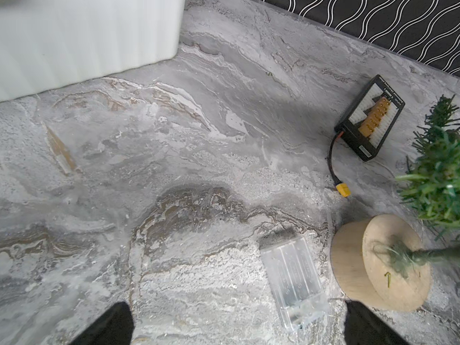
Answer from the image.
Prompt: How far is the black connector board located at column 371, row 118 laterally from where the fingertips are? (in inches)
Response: 7.6in to the right

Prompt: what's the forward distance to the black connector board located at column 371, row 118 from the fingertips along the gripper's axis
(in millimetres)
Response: roughly 289mm

